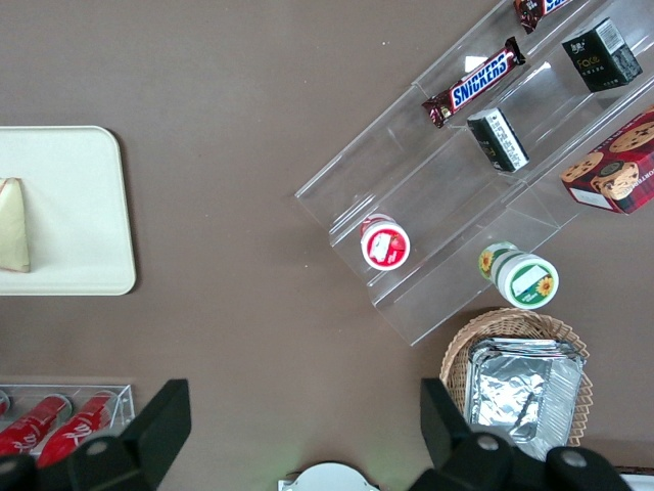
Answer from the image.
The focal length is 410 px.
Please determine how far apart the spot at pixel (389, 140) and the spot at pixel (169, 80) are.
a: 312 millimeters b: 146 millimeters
a
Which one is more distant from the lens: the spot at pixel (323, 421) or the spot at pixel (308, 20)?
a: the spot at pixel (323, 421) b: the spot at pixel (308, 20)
a
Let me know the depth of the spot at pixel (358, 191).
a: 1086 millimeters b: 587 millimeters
b
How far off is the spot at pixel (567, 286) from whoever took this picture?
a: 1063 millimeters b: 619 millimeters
b
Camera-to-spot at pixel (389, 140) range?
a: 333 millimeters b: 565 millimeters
b
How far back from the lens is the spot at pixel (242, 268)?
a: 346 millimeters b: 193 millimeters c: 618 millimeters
c
